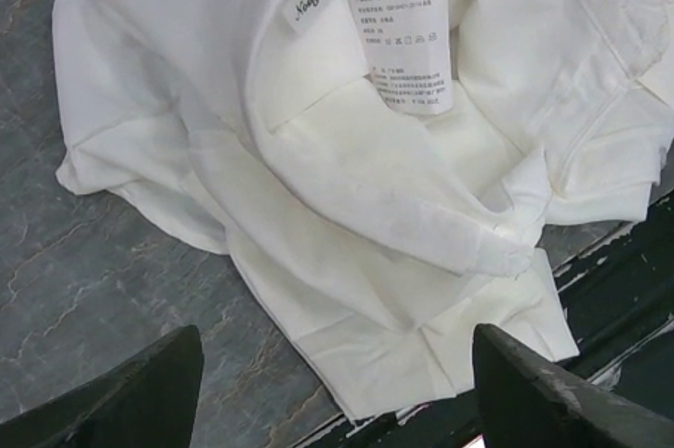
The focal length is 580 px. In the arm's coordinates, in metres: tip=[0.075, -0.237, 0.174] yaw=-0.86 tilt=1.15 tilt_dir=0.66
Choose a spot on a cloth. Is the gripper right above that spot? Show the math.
Cloth: at (382, 229)
Spot straight below the gripper: (297, 384)
Gap right in the picture ≈ 0.027 m
Gap up in the picture ≈ 0.054 m
Picture right, in the arm's axes = (cos(yaw), sin(yaw)) = (cos(-0.86), sin(-0.86)) = (0.652, -0.758)
Picture up, in the arm's axes = (-sin(yaw), cos(yaw)) = (0.758, 0.652)
Move = gap right · picture right + gap up · picture up = 0.027 · (0.652, -0.758) + 0.054 · (0.758, 0.652) = (0.059, 0.015) m
New position = tip + move = (0.075, -0.237) + (0.059, 0.015) = (0.134, -0.222) m
Length of the move = √(0.059² + 0.015²) = 0.061 m
Lined up (within 0.02 m)? 0.061 ≥ 0.02, so no
